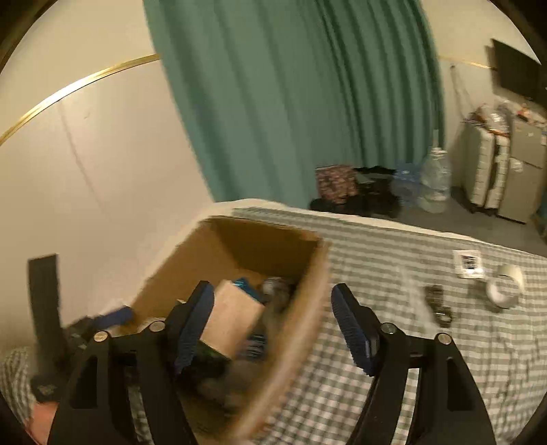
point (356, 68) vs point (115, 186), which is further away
Point (356, 68)

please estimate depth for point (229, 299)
Approx. 28 cm

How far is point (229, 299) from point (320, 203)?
Approx. 124 cm

